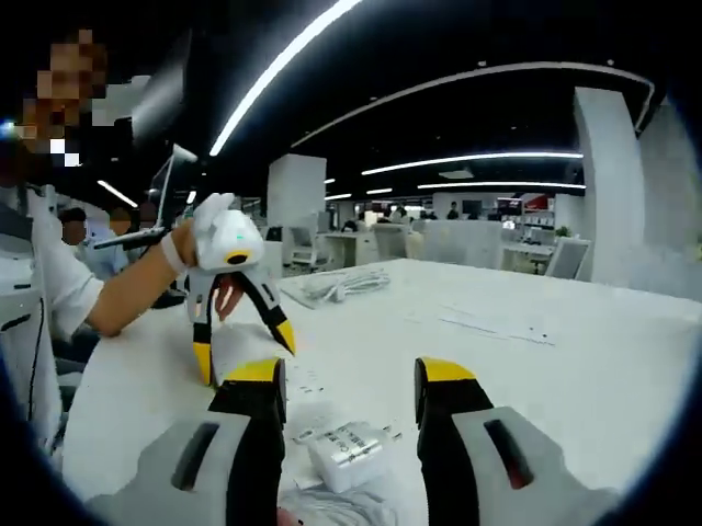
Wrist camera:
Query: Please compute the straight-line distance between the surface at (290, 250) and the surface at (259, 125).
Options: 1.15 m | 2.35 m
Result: 2.35 m
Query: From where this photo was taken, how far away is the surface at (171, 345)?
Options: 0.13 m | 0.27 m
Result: 0.27 m
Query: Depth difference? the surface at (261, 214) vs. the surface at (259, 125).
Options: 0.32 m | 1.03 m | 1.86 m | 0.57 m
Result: 1.86 m
